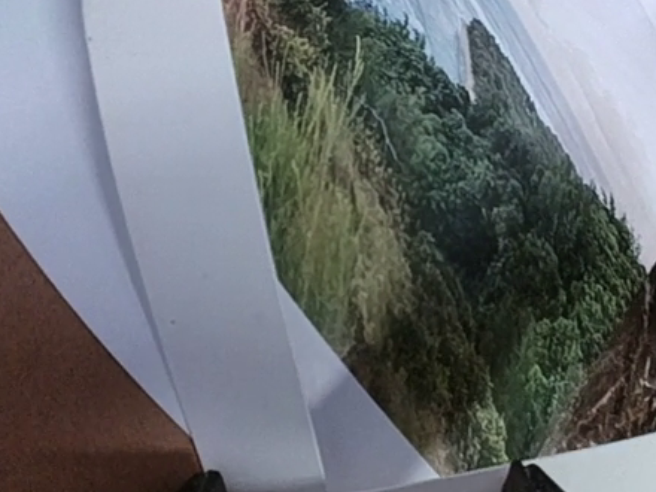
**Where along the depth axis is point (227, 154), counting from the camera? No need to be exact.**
roughly 100 millimeters

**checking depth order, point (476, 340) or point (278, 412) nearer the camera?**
point (278, 412)

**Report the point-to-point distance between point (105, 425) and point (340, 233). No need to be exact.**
roughly 67 millimeters

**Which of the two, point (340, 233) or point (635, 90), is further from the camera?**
point (635, 90)

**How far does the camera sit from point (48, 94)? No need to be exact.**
roughly 83 millimeters

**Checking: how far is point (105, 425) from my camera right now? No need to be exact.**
roughly 87 millimeters

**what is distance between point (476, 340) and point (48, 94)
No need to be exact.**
roughly 124 millimeters

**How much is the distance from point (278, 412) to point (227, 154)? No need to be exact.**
roughly 53 millimeters

